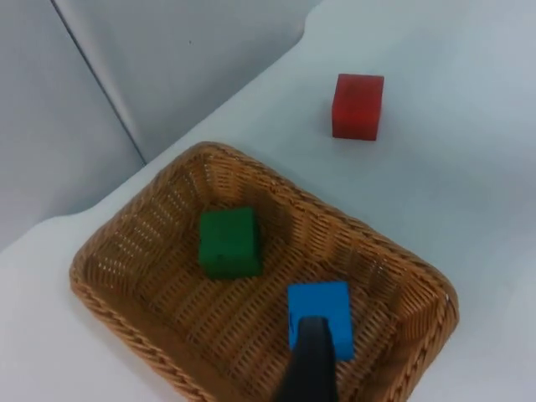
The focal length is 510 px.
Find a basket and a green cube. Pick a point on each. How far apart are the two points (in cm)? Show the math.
Basket: pixel (276, 187), depth ≈ 47.3 cm
Green cube: pixel (228, 243), depth ≈ 45.0 cm
Offset in the image plane ≈ 6.6 cm
Depth offset = 47.3 - 45.0 = 2.3 cm
Straight-line distance = √(offset in the image plane² + depth offset²) = √(6.6² + 2.3²) = 7.0 cm
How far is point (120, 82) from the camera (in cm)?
53.3
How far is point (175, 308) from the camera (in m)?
0.48
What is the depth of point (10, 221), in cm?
53.4
